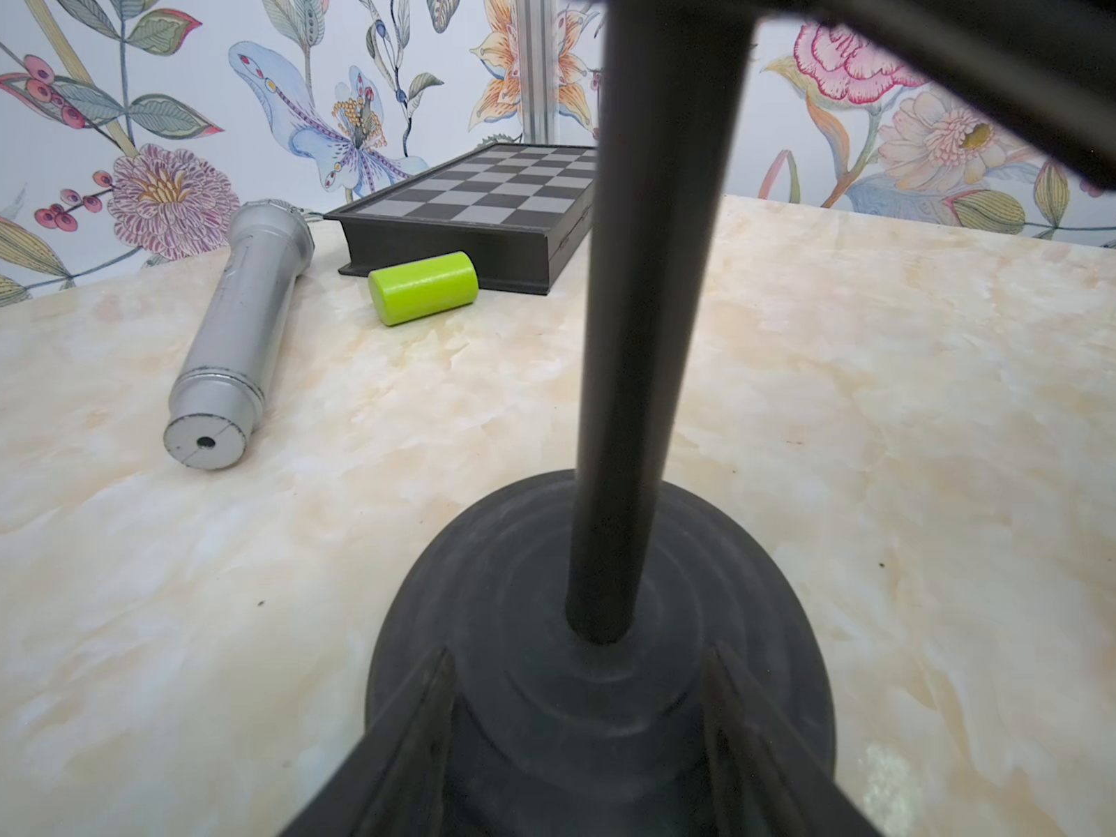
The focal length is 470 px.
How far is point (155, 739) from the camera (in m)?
0.112
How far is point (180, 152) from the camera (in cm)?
37.8
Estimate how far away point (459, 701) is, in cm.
9.0
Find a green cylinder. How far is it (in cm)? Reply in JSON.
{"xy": [418, 289], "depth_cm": 26.7}
